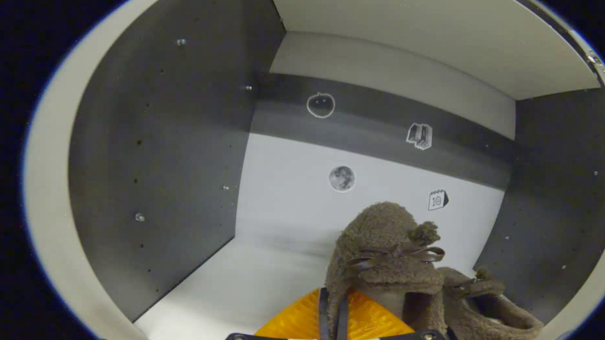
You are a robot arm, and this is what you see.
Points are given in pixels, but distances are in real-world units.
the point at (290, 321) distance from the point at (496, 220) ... 42.4 cm
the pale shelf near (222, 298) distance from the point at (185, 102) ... 23.2 cm
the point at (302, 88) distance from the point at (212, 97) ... 13.7 cm
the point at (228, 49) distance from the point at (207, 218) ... 22.9 cm
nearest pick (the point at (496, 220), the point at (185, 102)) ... the point at (185, 102)
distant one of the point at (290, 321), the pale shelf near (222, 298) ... the pale shelf near (222, 298)
